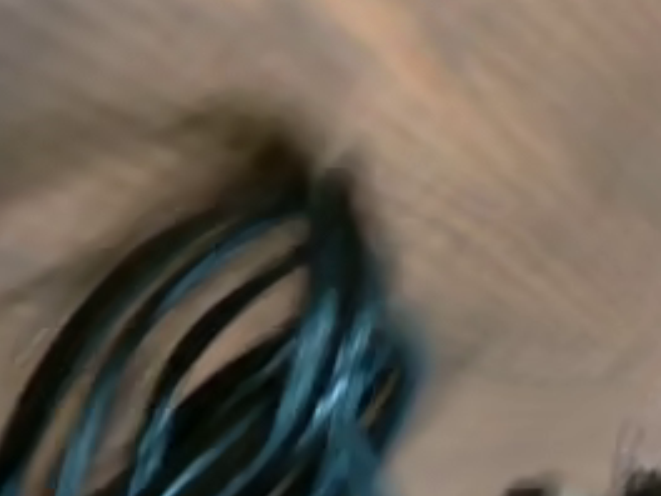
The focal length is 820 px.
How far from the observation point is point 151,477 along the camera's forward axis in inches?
6.69

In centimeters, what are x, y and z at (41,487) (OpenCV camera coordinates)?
(-6.5, 5.4, 18.2)

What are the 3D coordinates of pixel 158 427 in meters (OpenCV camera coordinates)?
(-0.037, 0.038, 0.175)

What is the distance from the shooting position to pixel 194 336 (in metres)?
0.182

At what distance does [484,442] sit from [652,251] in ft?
0.378

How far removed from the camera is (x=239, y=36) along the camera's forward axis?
5.56 inches

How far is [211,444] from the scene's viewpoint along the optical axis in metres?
0.173

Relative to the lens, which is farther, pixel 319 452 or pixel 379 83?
pixel 319 452

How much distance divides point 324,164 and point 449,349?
0.128m

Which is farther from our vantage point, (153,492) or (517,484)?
(517,484)

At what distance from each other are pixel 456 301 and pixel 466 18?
11.2cm

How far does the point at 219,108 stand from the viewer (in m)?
0.149

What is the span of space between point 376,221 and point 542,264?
110 millimetres

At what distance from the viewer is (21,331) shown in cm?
15.0

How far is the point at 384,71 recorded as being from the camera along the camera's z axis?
173 mm

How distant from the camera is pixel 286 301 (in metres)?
0.200

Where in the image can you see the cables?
[224, 397]

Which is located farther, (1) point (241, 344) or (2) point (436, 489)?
(2) point (436, 489)
